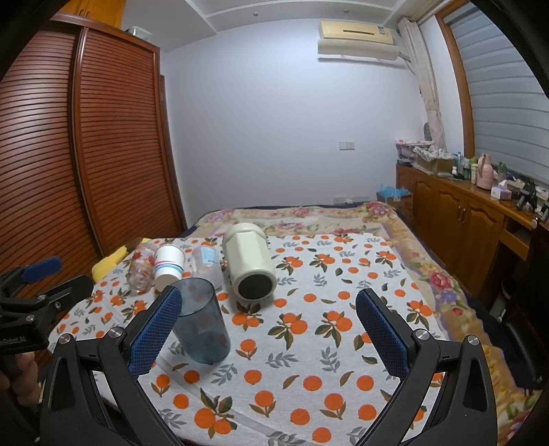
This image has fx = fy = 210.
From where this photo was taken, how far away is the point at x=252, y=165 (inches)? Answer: 88.2 in
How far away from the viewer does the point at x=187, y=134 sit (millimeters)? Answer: 2172 mm
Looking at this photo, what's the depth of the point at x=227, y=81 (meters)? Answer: 1.881 m
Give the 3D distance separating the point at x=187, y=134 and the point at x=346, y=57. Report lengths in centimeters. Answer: 200.2 cm
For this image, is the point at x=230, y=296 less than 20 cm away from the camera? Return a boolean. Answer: false
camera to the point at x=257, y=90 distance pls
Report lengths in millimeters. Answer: 1899 mm
